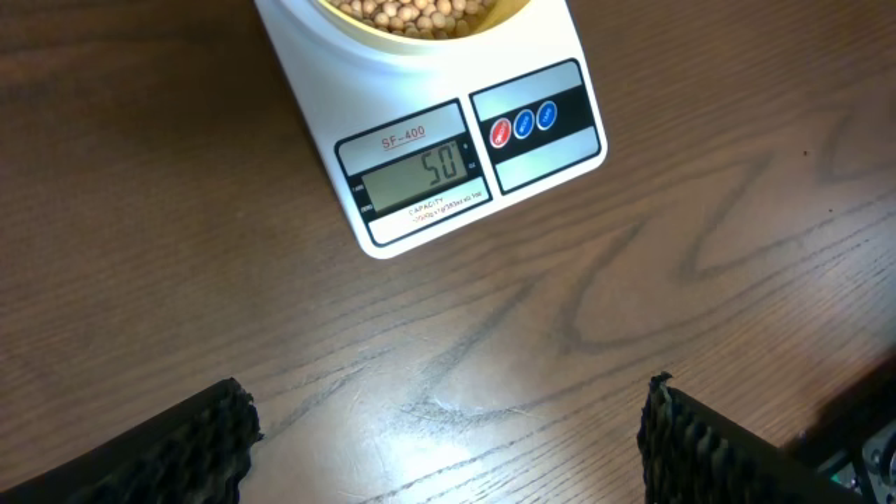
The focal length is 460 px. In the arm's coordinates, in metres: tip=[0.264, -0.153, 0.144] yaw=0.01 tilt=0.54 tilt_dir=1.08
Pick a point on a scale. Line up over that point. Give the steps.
Scale: at (455, 125)
Going straight down, the gripper lands at: (370, 319)
Offset right in the picture ~ 0.039 m
Offset up in the picture ~ 0.101 m
Picture right, in the arm's axes = (cos(yaw), sin(yaw)) = (cos(0.01), sin(0.01)) = (1.000, 0.010)
Picture up, in the arm's axes = (-sin(yaw), cos(yaw)) = (-0.010, 1.000)
Move = offset right * picture right + offset up * picture up = 0.039 * (1.000, 0.010) + 0.101 * (-0.010, 1.000) = (0.038, 0.101) m
New position = tip + move = (0.264, -0.153) + (0.038, 0.101) = (0.302, -0.052) m
Length of the move = sqrt(0.038**2 + 0.101**2) = 0.108 m
Lined up before moving (within 0.02 m)? 0.108 >= 0.02, so no
